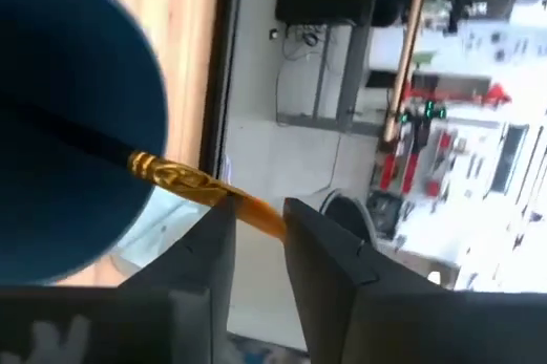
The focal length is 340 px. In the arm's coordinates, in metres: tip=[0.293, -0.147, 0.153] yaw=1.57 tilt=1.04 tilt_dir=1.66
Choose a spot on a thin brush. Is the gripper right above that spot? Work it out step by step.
Thin brush: at (174, 177)
Where the gripper would land: (144, 204)
Error right in the picture: about -0.011 m, after correcting for the viewing angle (in raw pixels, the point is right of the landing spot)
Error up in the picture: about 0.018 m
Picture right, in the arm's axes = (cos(yaw), sin(yaw)) = (cos(1.57), sin(1.57)) = (0.001, 1.000)
Picture up, in the arm's axes = (-sin(yaw), cos(yaw)) = (-1.000, 0.001)
Move = error right * picture right + error up * picture up = -0.011 * (0.001, 1.000) + 0.018 * (-1.000, 0.001) = (-0.018, -0.011) m
New position = tip + move = (0.293, -0.147) + (-0.018, -0.011) = (0.275, -0.158) m
Length of the move = sqrt((-0.018)^2 + (-0.011)^2) = 0.021 m
Lined up (within 0.02 m)? 0.021 >= 0.02, so no
